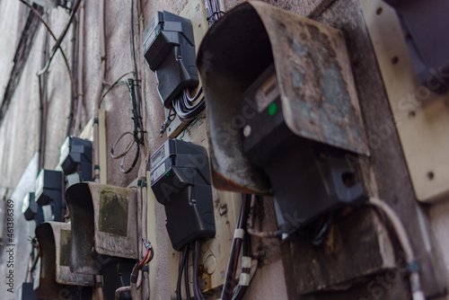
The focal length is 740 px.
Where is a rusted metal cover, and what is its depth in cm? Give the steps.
Pixel: (101, 225)
Edge pixels: (96, 273), (104, 184)
Span in pixels = sqrt((104 - 96)^2 + (273 - 184)^2) = 89 px
Physical span: about 17.5 cm
Distance = focal length * physical span / span in pixels = 740 * 17.5 / 89 = 145.5 cm
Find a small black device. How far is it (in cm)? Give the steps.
Pixel: (295, 162)
Edge pixels: (247, 90), (328, 212)
Span in pixels = sqrt((328 - 247)^2 + (212 - 90)^2) = 146 px
Physical span: about 20.0 cm
Distance = focal length * physical span / span in pixels = 740 * 20.0 / 146 = 101.4 cm
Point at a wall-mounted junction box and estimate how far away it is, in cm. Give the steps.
Pixel: (183, 190)
Edge pixels: (173, 139), (193, 240)
Span in pixels = sqrt((193 - 173)^2 + (240 - 139)^2) = 103 px
Physical span: about 17.7 cm
Distance = focal length * physical span / span in pixels = 740 * 17.7 / 103 = 127.2 cm
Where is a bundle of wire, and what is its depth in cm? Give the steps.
Pixel: (189, 104)
Edge pixels: (176, 113), (203, 94)
Span in pixels = sqrt((203 - 176)^2 + (113 - 94)^2) = 33 px
Physical span: about 6.1 cm
Distance = focal length * physical span / span in pixels = 740 * 6.1 / 33 = 136.8 cm
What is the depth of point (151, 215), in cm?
143.5
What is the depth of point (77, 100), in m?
2.081
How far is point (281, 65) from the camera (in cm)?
97.7
